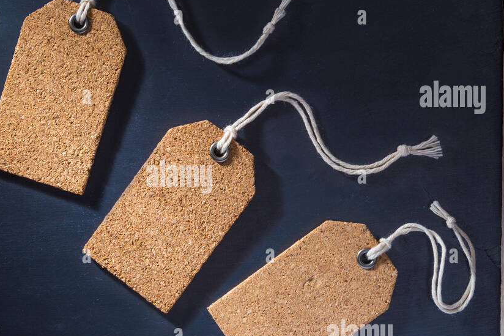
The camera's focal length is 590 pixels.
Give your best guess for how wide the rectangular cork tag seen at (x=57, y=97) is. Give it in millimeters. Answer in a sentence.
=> The real-world width of the rectangular cork tag seen at (x=57, y=97) is close to 43 millimetres.
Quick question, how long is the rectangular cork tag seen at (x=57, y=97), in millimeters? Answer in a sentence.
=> A ruler laid along the rectangular cork tag seen at (x=57, y=97) would read about 73 millimetres.
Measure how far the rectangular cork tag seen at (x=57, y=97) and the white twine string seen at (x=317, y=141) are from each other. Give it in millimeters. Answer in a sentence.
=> Taking depth into account, the rectangular cork tag seen at (x=57, y=97) and the white twine string seen at (x=317, y=141) are 108 millimetres apart.
